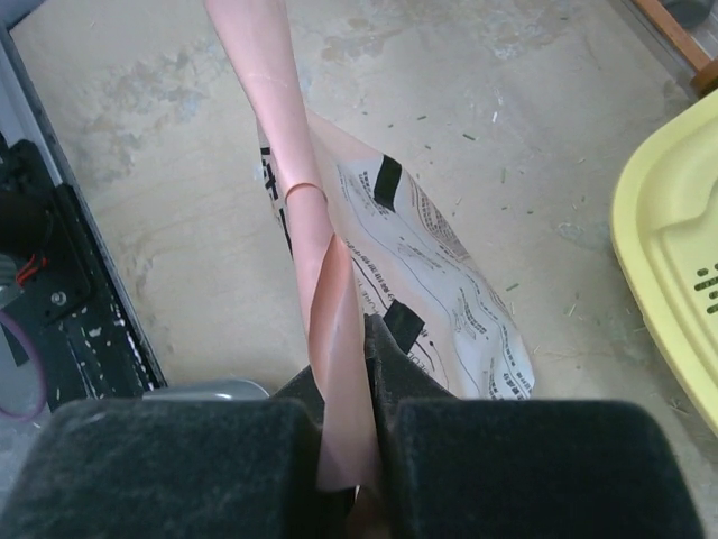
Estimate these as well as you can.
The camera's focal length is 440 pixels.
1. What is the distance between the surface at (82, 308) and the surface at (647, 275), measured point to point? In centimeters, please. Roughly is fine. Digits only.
48
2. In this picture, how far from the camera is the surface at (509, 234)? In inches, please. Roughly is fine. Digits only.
14
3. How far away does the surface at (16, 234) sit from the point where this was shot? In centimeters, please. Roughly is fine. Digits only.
41
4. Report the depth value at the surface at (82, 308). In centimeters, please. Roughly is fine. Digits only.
44
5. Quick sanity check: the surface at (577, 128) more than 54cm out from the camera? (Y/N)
N
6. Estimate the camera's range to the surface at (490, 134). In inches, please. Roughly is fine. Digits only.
14
